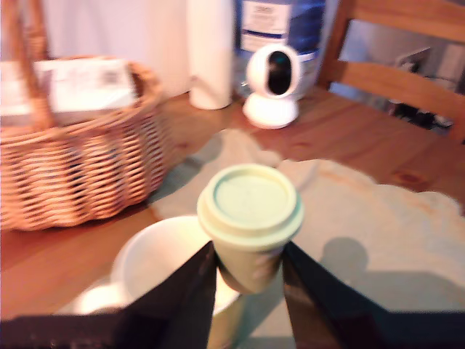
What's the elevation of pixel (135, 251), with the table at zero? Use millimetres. Roughly 75mm.
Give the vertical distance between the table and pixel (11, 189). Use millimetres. Roughly 67mm.
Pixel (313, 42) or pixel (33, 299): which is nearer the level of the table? Pixel (33, 299).
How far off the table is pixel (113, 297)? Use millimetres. Roughly 66mm.
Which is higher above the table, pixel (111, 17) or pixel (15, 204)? Pixel (111, 17).
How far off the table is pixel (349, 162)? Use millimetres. Roughly 0mm.
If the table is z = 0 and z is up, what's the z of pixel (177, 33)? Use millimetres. Roughly 101mm.
